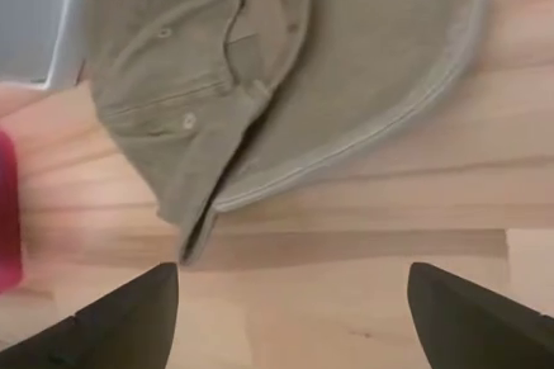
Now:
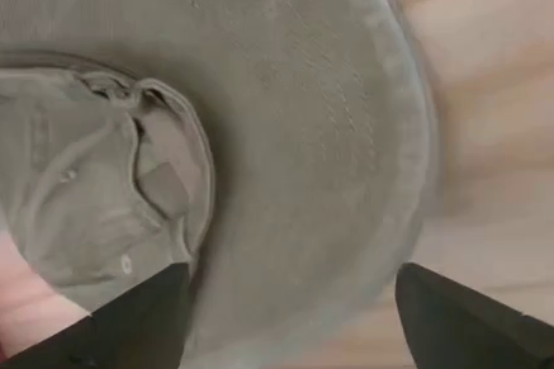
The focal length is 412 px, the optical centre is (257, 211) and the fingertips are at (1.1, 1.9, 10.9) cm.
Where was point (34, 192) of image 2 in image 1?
[125, 46]
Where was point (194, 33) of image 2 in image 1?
out of view
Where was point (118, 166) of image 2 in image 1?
[213, 31]
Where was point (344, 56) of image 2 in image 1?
out of view
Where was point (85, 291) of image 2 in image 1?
[140, 143]
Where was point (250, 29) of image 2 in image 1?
out of view
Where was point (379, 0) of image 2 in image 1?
out of view
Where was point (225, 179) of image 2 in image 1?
[308, 42]
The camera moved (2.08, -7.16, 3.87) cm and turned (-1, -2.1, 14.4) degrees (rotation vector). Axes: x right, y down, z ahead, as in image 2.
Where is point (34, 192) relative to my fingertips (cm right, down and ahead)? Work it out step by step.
In image 1: (125, 46)
Lens distortion: small
With the camera's turn undone = (125, 46) rotated by (1, 2.1, -14.4) degrees = (103, 76)
Parallax in y = 76 - 192 = -116 px
Pixels from centre = 76 - 211 = -135 px
Depth = (focal length × move down - pixels from centre × move ahead) / parallax = (412 × (-7.16) - (-135) × 3.87) / (-116) = (-2949.92 - (-522.45)) / (-116) = -2427.47 / (-116) = 20.9 cm
Right of the camera = (x - centre x) × depth / focal length = (34 - 257) × 20.9 / 412 = -11.3 cm
Down from the camera = (y - centre y) × depth / focal length = (192 - 211) × 20.9 / 412 = -1.0 cm
Offset = (right, down, depth) - fingertips = (-11.3, -1.0, 20.9) - (1.1, 1.9, 10.9) = (-12.4, -2.9, 10.0) cm
Between the fingers? no
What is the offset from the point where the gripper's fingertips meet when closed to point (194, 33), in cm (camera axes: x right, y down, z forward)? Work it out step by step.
In image 1: out of view, so can't triangulate
Depth ≈ 12.2 cm
Right of the camera = (x - centre x) × depth / focal length = (194 - 257) × 12.2 / 412 = -1.9 cm
Down from the camera = (y - centre y) × depth / focal length = (33 - 211) × 12.2 / 412 = -5.3 cm
Offset = (right, down, depth) - fingertips = (-1.9, -5.3, 12.2) - (1.1, 1.9, 10.9) = (-3.0, -7.2, 1.3) cm
Between the fingers? no
